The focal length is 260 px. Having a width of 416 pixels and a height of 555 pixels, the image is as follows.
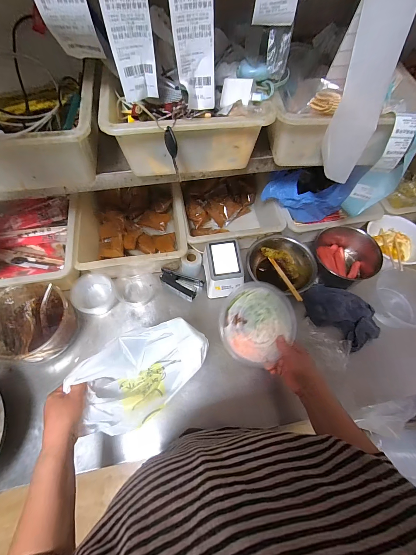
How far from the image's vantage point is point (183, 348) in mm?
468

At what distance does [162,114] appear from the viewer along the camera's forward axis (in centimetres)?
39.3

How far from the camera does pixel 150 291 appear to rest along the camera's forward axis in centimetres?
70.2

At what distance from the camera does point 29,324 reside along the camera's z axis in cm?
60.1

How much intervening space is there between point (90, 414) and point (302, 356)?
407 millimetres

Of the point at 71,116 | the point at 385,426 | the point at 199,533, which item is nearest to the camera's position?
the point at 199,533

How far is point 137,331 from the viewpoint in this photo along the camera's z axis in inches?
20.63

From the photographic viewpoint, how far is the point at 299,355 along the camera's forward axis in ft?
1.689

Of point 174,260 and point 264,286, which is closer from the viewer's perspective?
point 264,286

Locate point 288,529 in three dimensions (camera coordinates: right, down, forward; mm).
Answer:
(64, 201, 206)

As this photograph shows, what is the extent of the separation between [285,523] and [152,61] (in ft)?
1.751

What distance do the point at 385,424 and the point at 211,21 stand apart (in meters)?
1.120

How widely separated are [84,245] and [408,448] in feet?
4.131

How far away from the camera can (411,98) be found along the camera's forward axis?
18.58 inches

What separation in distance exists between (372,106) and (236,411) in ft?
2.125

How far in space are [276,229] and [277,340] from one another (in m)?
0.316

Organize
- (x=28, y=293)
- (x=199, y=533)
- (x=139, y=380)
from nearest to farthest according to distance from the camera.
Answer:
(x=199, y=533) < (x=139, y=380) < (x=28, y=293)

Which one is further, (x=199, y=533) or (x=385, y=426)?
(x=385, y=426)

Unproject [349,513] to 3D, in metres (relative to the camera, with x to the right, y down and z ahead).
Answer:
(0.120, 0.201, 0.219)

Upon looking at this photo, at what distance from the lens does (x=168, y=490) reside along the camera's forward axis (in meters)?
0.266

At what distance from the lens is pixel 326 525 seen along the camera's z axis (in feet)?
0.686

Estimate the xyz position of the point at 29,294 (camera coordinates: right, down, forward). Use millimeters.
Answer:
(-428, 40, 621)

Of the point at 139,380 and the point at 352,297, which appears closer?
the point at 139,380
